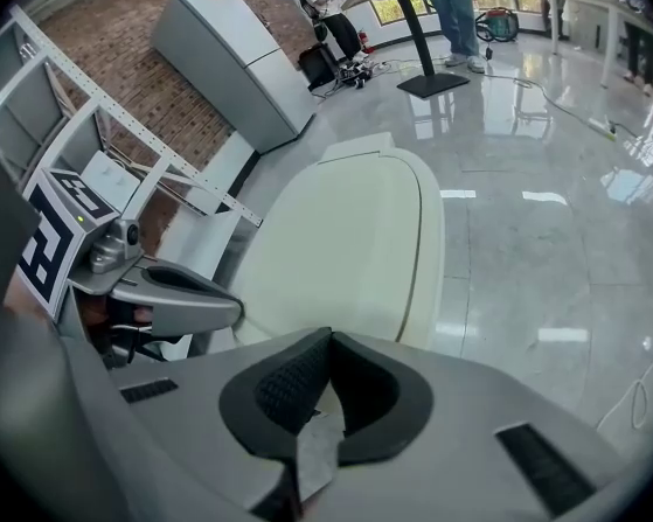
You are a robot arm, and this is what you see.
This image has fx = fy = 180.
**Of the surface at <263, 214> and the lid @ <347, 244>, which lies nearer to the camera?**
the lid @ <347, 244>

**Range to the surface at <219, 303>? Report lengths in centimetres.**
15.0 centimeters

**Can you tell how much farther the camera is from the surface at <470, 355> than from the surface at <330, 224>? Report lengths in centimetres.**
18.3 centimeters

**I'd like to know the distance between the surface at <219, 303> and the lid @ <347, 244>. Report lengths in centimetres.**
12.8 centimeters

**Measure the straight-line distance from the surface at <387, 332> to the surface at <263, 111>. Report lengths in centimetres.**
154.1 centimeters

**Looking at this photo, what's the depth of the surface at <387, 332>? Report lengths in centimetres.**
11.2 centimeters

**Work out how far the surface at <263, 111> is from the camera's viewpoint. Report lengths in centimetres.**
100.6 centimeters

